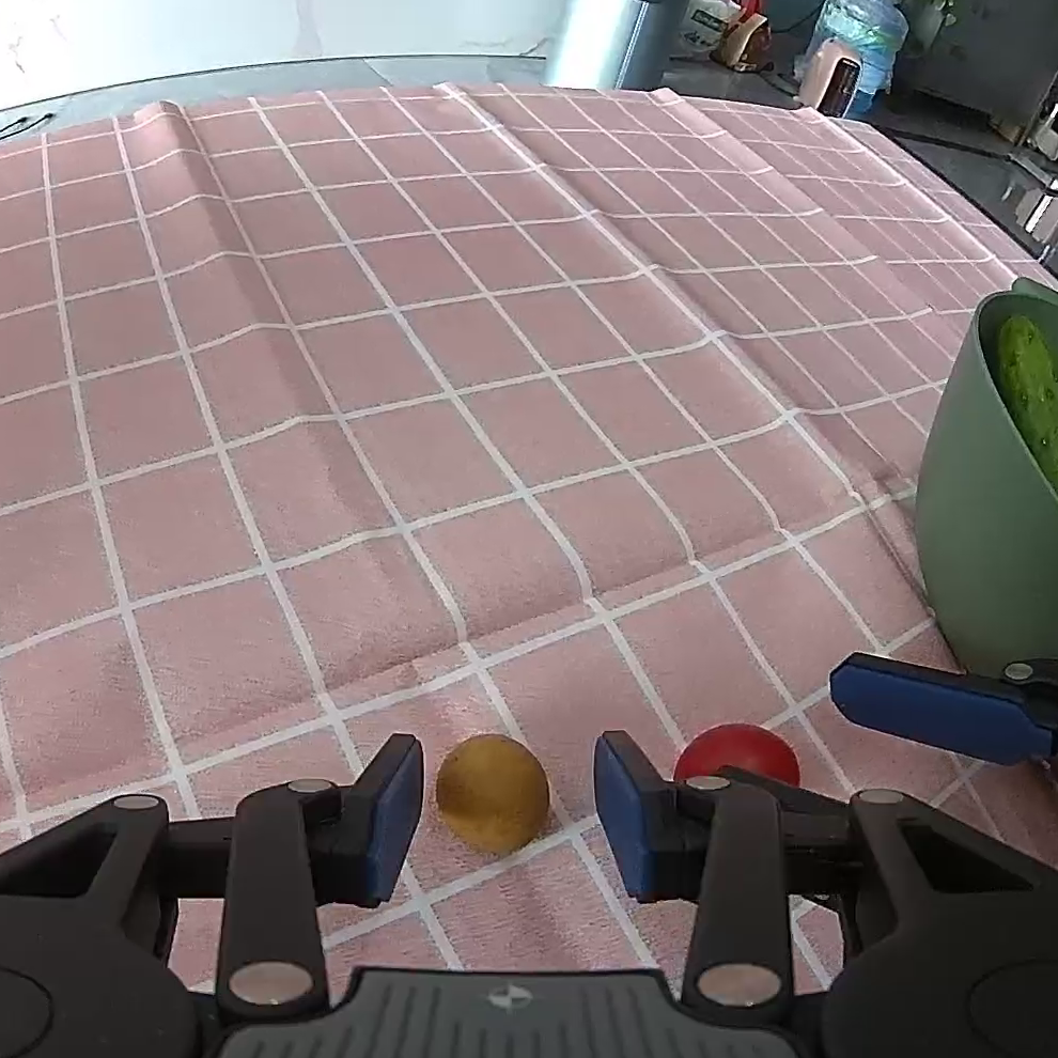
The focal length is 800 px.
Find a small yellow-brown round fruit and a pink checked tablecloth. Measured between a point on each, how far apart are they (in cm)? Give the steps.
Small yellow-brown round fruit: at (492, 793), depth ≈ 16.0 cm
Pink checked tablecloth: at (289, 382), depth ≈ 23.5 cm
Gap across the image ≈ 12.1 cm
Depth gap = 23.5 - 16.0 = 7.5 cm
Distance = √(gap across the image² + depth gap²) = √(12.1² + 7.5²) = 14.2 cm
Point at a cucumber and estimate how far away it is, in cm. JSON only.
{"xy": [1049, 425], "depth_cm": 22.4}
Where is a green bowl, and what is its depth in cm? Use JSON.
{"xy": [983, 512], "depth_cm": 19.4}
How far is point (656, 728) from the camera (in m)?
0.196
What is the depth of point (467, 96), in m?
0.396
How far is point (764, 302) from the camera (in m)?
0.333
